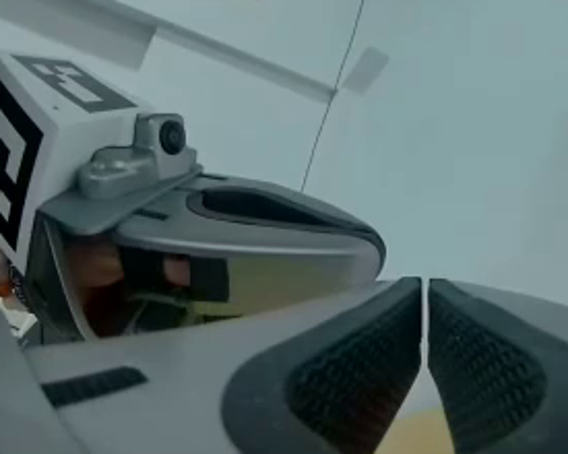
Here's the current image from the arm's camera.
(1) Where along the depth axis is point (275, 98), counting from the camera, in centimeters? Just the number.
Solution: 108.8
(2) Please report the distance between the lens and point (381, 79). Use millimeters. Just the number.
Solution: 1007
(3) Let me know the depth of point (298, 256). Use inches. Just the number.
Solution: 5.0
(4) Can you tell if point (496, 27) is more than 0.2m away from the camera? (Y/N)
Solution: Y.
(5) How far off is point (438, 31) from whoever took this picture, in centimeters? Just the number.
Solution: 73.3
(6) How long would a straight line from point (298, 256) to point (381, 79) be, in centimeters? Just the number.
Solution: 107.6
